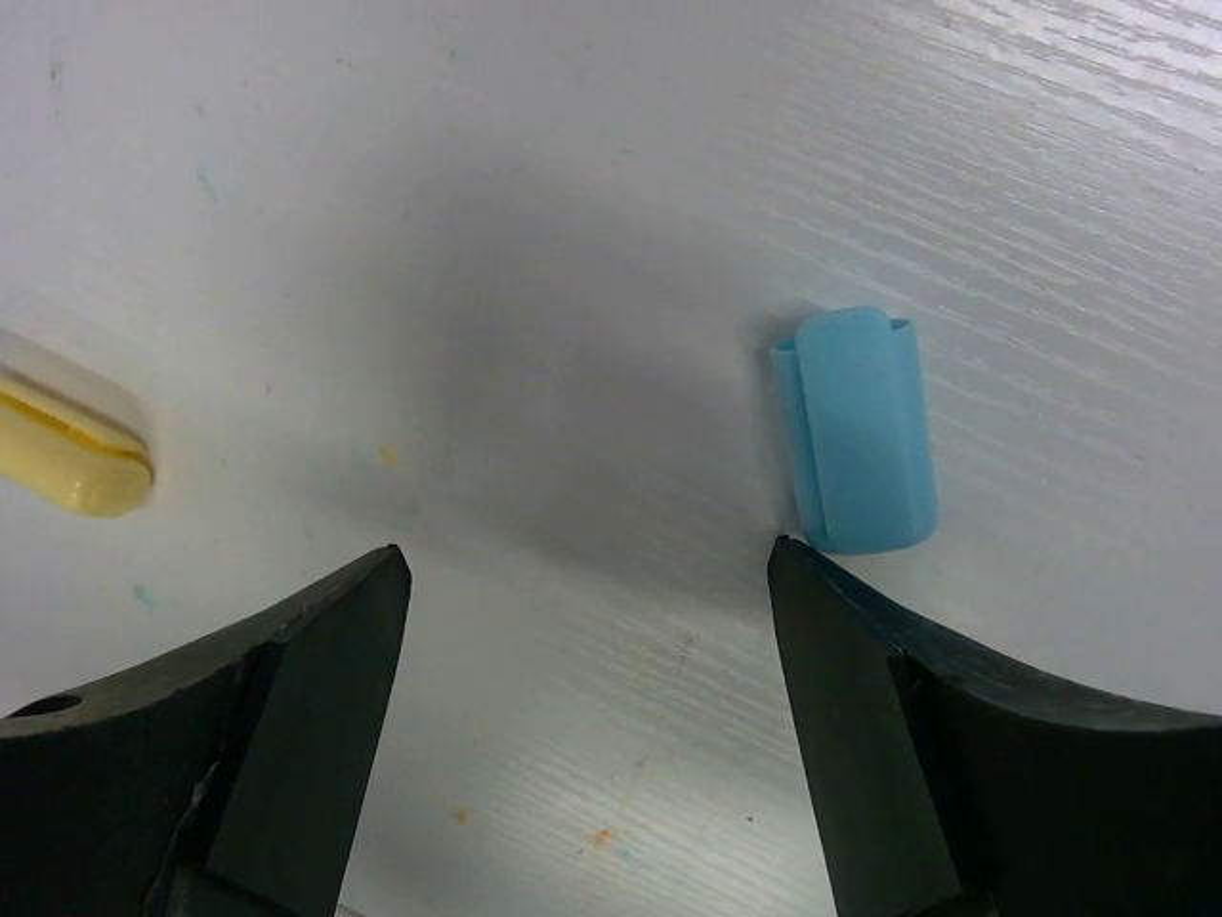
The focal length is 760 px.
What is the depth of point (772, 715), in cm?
16.1
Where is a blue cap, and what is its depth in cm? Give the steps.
Pixel: (850, 363)
Opposite edges: (838, 312), (878, 551)
Size in pixels = √((878 − 838)² + (551 − 312)²) = 242 px
Actual size ≈ 4.2 cm
Distance = focal length × actual size / size in pixels = 760 × 4.2 / 242 = 13.2 cm
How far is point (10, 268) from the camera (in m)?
0.16
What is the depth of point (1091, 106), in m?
0.11
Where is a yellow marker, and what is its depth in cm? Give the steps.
Pixel: (62, 449)
Opposite edges: (42, 495), (85, 413)
Size in pixels = √((85 − 42)² + (495 − 413)²) = 93 px
Actual size ≈ 2.0 cm
Distance = focal length × actual size / size in pixels = 760 × 2.0 / 93 = 16.3 cm
